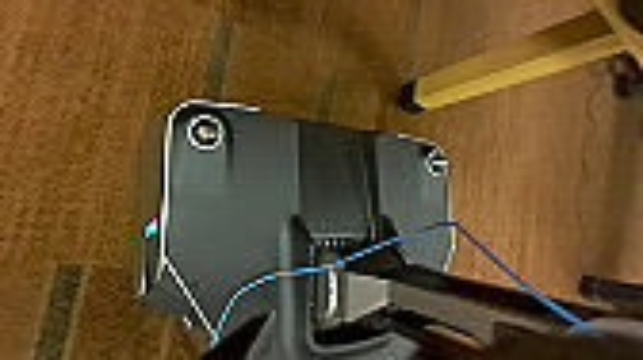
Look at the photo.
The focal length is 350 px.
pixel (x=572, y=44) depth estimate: 30.9in
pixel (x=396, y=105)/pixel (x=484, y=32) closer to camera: pixel (x=396, y=105)
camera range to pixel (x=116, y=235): 28.3in
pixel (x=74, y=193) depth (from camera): 27.0in
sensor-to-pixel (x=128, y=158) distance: 29.0in
